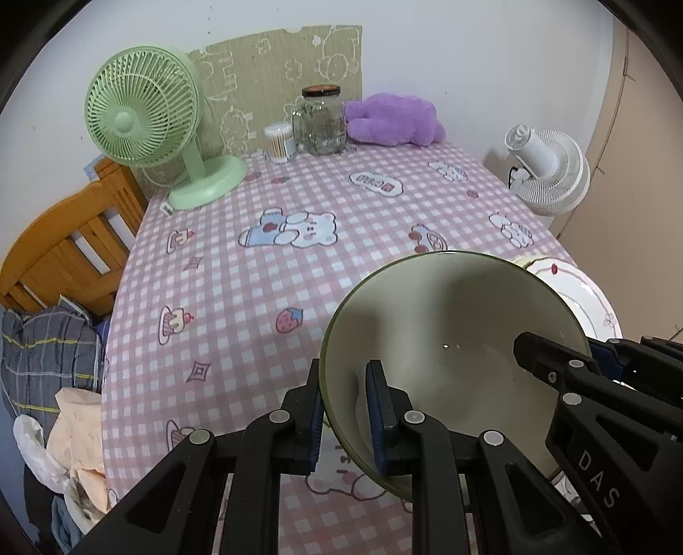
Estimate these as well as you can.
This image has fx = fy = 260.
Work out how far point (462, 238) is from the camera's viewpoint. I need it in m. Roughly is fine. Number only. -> 0.32
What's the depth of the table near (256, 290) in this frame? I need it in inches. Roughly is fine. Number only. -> 11
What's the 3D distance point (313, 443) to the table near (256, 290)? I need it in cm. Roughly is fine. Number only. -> 24
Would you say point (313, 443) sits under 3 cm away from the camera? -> no
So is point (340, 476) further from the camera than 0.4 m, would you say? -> no
